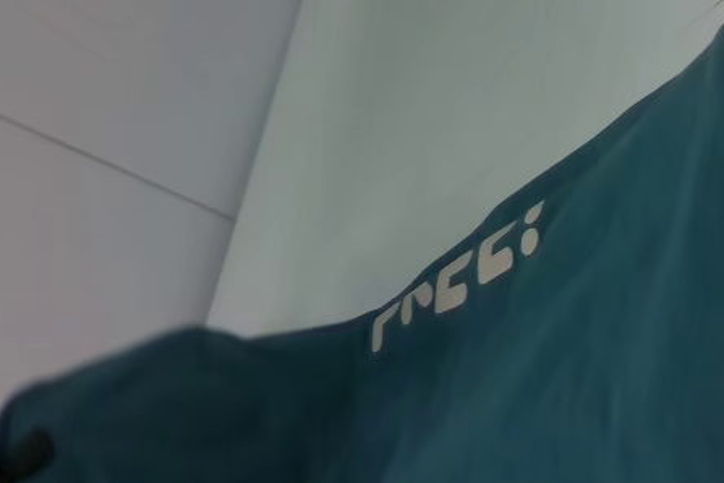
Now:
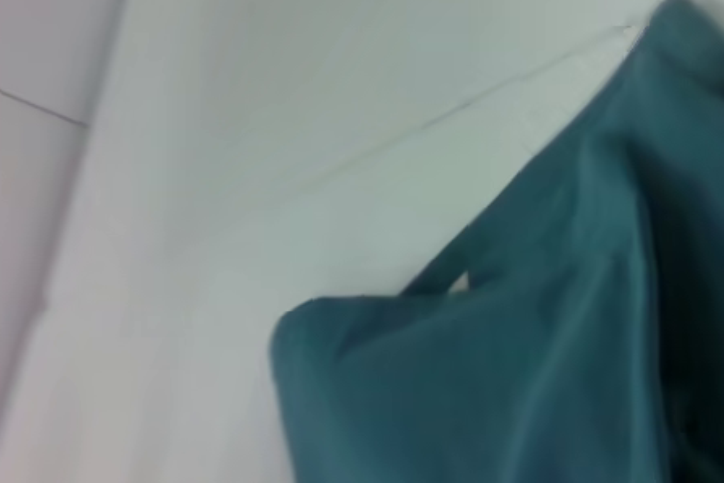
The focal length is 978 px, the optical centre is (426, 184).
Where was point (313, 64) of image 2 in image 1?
[428, 114]
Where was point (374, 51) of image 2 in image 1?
[482, 88]
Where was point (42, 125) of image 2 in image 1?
[196, 217]
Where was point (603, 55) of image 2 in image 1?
[688, 34]
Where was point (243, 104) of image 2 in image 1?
[368, 165]
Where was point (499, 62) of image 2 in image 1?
[592, 66]
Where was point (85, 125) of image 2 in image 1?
[235, 218]
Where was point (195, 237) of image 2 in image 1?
[321, 291]
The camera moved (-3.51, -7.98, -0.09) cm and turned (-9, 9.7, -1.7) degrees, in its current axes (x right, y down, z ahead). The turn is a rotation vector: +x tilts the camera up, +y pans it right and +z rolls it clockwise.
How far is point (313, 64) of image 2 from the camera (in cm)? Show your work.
In image 1: (428, 114)
Lens distortion: small
With the camera's turn undone = (428, 114) rotated by (9, -9.7, 1.7) degrees = (263, -48)
Shift in y = -48 − 64 = -112 px
Pixels from centre = -48 − 184 = -232 px
Depth = (focal length × move down − pixels from centre × move ahead) ÷ shift = (978 × (-7.98) − (-232) × (-0.09)) ÷ (-112) = (-7804.44 − 20.88) ÷ (-112) = -7825.32 ÷ (-112) = 69.9 cm
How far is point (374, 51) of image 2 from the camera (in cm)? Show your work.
In image 1: (482, 88)
Lens distortion: small
With the camera's turn undone = (482, 88) rotated by (9, -9.7, 1.7) degrees = (320, -73)
Shift in y = -73 − 51 = -124 px
Pixels from centre = -73 − 184 = -257 px
Depth = (focal length × move down − pixels from centre × move ahead) ÷ shift = (978 × (-7.98) − (-257) × (-0.09)) ÷ (-124) = (-7804.44 − 23.13) ÷ (-124) = -7827.57 ÷ (-124) = 63.1 cm
